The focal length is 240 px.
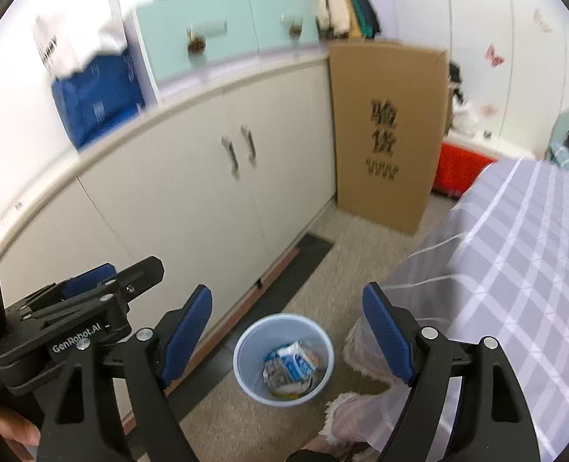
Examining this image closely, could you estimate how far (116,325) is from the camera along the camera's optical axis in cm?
8.7

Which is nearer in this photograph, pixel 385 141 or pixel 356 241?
pixel 385 141

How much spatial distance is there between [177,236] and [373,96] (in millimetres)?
793

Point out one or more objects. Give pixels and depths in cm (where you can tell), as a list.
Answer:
- trash (290, 366): 65.6 cm
- checked grey cover (515, 264)

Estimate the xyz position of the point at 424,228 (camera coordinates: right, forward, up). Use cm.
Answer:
(69.7, 103.1, 0.7)

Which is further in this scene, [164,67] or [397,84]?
[397,84]

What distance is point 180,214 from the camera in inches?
21.16

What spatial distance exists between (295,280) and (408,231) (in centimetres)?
58.4

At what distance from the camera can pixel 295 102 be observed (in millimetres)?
704

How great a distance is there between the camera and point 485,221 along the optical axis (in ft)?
0.494

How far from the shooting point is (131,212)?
0.429 meters

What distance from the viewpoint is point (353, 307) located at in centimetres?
83.9

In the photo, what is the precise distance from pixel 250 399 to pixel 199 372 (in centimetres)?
22.9

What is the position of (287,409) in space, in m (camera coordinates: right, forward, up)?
(0.007, 0.612, -0.586)

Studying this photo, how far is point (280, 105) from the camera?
65.8 centimetres

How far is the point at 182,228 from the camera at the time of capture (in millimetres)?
556

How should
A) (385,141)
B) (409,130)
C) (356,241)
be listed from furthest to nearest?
(356,241) → (385,141) → (409,130)

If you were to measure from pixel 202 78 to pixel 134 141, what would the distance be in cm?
29.7
